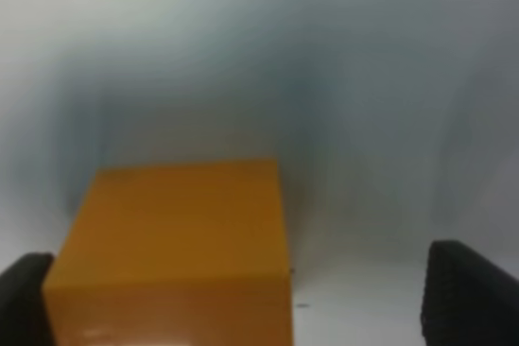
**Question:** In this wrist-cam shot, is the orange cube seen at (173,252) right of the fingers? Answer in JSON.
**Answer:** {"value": false}

